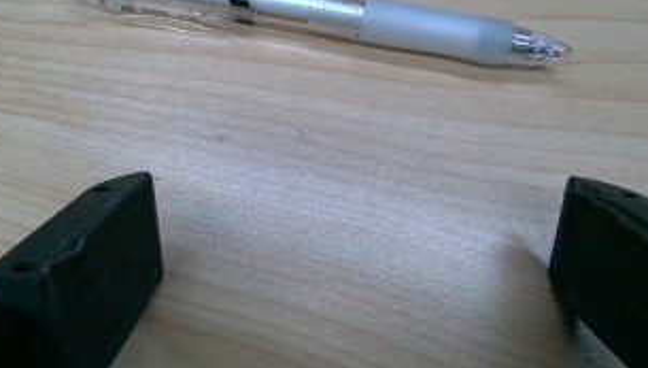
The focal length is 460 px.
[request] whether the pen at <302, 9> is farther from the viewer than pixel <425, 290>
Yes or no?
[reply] yes
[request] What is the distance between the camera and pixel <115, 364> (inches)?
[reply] 3.6 inches
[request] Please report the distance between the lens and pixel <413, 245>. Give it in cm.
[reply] 10.3 centimeters
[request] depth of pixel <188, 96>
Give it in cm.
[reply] 11.9 centimeters
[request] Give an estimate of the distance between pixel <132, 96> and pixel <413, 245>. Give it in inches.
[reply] 3.2 inches
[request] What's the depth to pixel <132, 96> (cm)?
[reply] 11.9 centimeters
